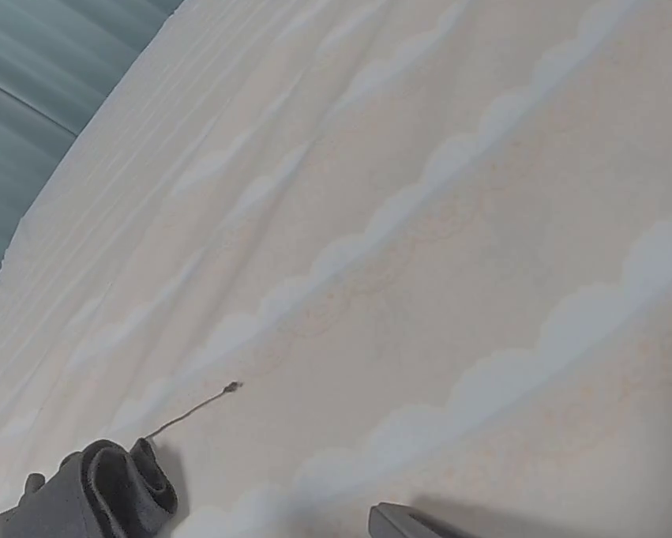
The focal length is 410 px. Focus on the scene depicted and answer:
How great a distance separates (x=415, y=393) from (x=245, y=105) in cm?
24.8

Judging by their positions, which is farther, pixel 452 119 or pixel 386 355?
pixel 452 119

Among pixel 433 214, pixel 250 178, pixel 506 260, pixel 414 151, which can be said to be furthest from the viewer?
pixel 250 178

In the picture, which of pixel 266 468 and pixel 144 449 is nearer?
pixel 266 468

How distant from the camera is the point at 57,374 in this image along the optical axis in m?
0.28

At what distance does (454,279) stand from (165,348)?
0.15 meters

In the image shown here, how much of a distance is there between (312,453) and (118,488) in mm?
88

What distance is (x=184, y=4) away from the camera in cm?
96.1

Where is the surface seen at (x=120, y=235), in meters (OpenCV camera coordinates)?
(-0.194, -0.035, 0.341)

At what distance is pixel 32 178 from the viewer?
1.41m

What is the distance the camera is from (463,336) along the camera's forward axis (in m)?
0.12

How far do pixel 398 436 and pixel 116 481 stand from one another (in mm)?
117

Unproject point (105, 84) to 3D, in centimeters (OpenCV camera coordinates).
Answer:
(-81.1, -73.4, 132.2)

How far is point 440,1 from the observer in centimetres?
21.0

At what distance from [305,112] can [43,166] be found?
1693 millimetres

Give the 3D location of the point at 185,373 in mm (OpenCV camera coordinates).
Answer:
(-69, 50, 181)

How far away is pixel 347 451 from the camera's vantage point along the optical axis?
12.1cm

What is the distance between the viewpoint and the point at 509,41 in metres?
0.17

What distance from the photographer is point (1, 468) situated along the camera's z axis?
255mm

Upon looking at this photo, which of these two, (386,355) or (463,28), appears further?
(463,28)

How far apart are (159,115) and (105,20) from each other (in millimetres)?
1140

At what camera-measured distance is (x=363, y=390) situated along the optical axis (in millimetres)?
130

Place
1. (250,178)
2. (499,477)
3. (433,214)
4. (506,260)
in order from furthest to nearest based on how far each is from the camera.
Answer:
(250,178)
(433,214)
(506,260)
(499,477)
